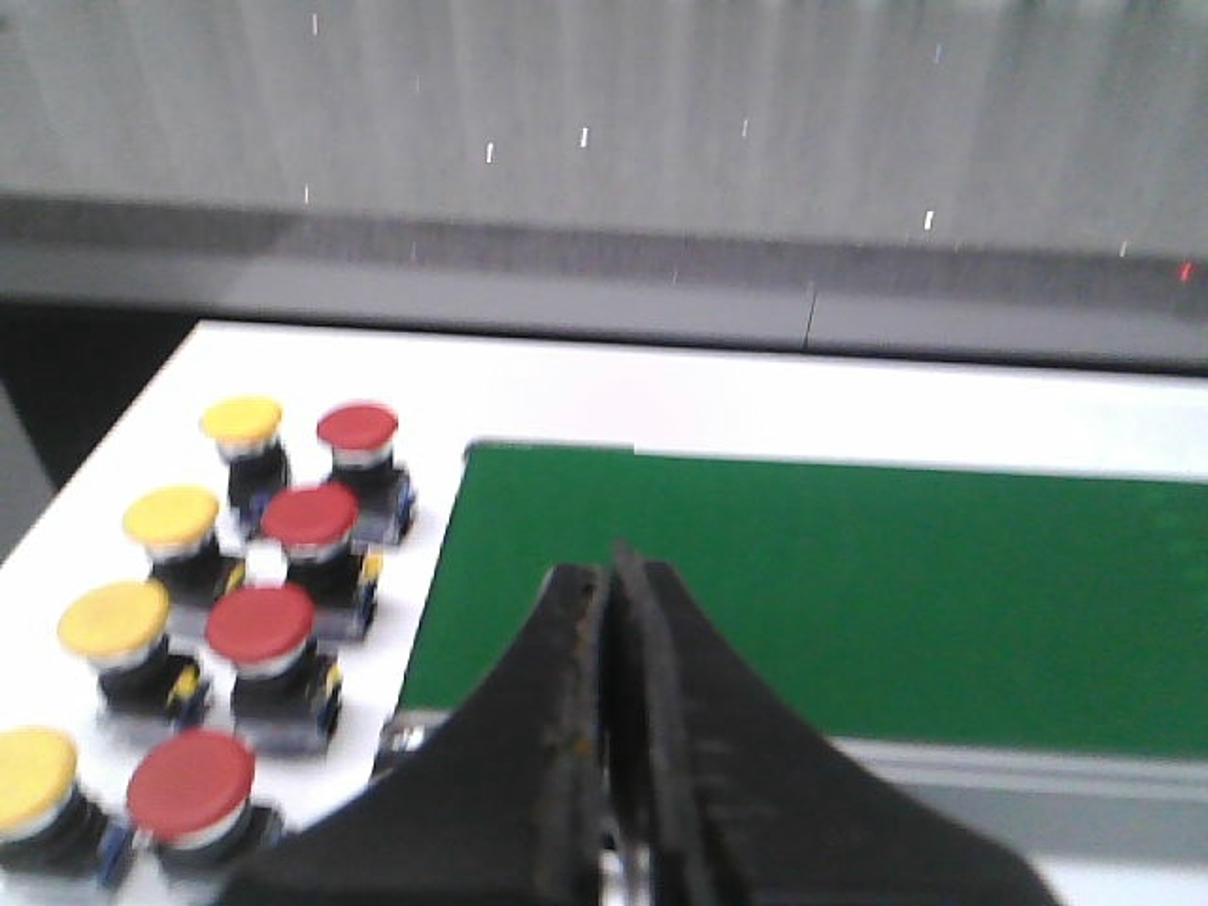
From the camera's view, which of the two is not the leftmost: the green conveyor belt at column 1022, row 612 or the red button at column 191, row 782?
The green conveyor belt.
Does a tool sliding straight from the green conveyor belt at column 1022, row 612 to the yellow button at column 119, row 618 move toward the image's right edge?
No.
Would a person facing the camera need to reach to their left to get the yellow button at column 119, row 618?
No.
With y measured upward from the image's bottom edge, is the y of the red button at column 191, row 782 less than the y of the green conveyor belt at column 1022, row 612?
Yes.
